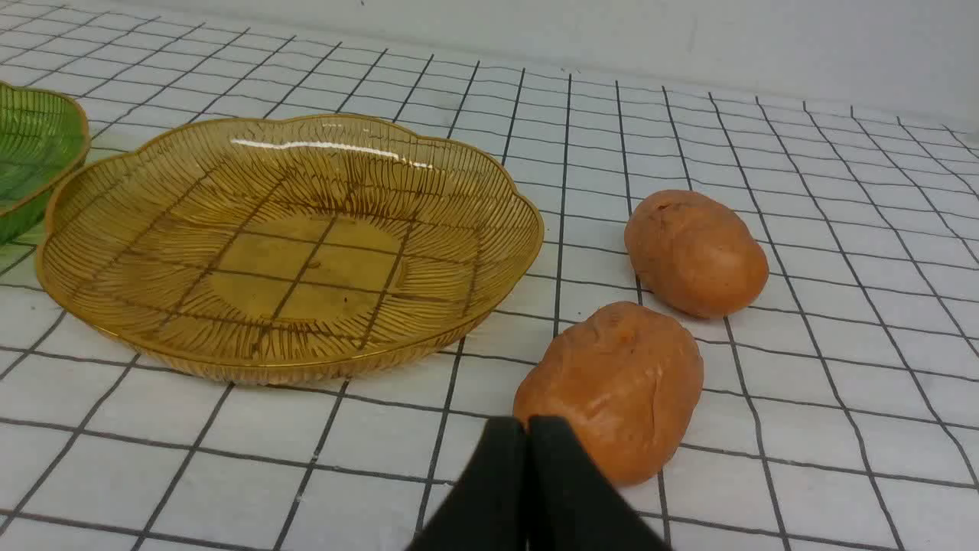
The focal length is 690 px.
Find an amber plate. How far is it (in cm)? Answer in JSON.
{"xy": [100, 199], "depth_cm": 38.2}
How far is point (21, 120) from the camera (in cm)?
45.9
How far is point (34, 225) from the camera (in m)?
0.390
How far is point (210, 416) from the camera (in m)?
0.300
